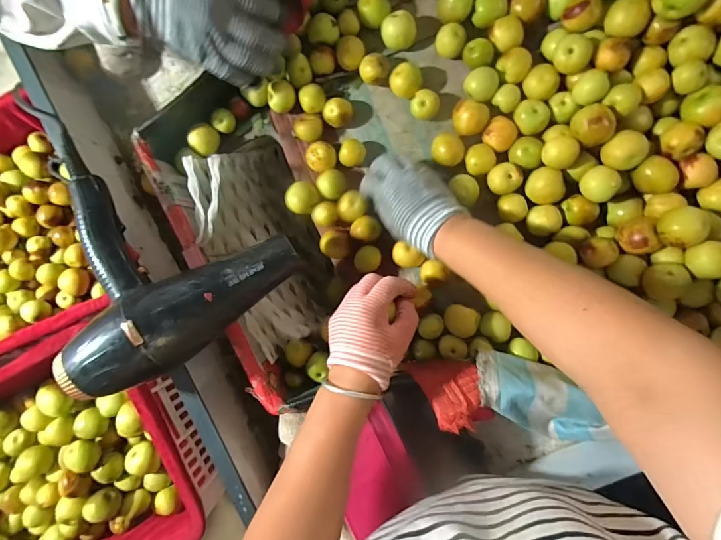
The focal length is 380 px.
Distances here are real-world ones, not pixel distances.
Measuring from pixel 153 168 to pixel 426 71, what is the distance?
34.8cm

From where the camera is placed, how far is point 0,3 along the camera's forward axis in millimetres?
355

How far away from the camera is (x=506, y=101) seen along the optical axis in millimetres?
443

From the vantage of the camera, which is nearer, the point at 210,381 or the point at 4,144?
the point at 210,381

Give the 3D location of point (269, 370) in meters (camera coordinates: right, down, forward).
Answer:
(-0.108, 0.119, 0.450)

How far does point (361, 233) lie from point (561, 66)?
0.283 meters

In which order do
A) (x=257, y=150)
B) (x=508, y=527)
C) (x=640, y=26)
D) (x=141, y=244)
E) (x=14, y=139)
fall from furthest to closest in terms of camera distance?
(x=14, y=139) → (x=257, y=150) → (x=141, y=244) → (x=640, y=26) → (x=508, y=527)

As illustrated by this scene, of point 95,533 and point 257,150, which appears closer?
point 257,150

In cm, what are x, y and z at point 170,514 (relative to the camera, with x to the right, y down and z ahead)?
(-28.7, 37.1, 57.6)

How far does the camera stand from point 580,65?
15.88 inches

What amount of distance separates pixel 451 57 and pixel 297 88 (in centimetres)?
19.0

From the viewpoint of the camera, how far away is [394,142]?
0.482 m

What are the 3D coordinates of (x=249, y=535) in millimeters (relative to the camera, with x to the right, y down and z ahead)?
(-96, 228, 326)

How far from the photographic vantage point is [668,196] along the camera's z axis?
38.6cm

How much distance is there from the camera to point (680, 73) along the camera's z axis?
379 mm

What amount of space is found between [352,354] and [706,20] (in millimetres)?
470

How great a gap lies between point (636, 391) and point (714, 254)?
0.213 meters

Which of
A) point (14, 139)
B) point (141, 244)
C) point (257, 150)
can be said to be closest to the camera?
point (141, 244)

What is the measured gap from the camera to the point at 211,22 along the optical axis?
37.1 cm

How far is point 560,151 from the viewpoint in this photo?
1.327ft

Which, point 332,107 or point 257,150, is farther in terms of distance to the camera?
point 257,150

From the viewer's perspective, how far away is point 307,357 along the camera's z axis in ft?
1.591

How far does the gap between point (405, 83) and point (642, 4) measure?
0.241m
